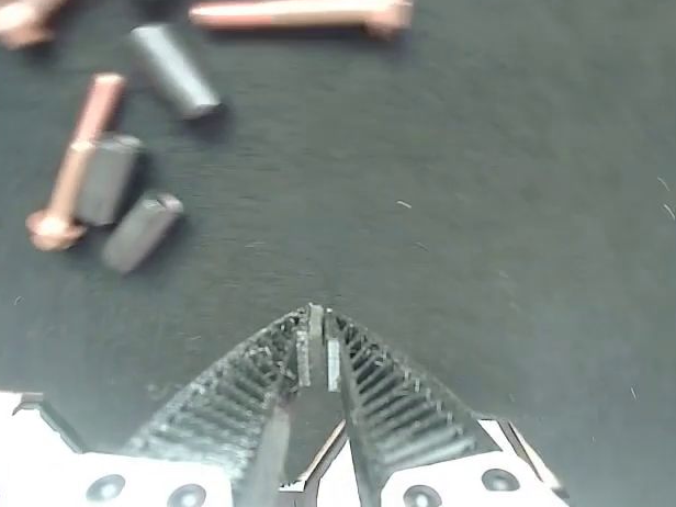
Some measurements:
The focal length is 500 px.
Find the depth of the single bolt at x=303, y=11.

18.2 centimetres

Find the depth of point x=577, y=99.

19.2 centimetres

Find the depth of the sleeve at x=178, y=71.

18.7 centimetres

Find the depth of point x=476, y=223.

21.1 centimetres

Find the depth of point x=395, y=81.

19.6 centimetres

Find the depth of point x=131, y=38.

19.9 centimetres

Report the depth value at point x=492, y=340.

22.7 centimetres

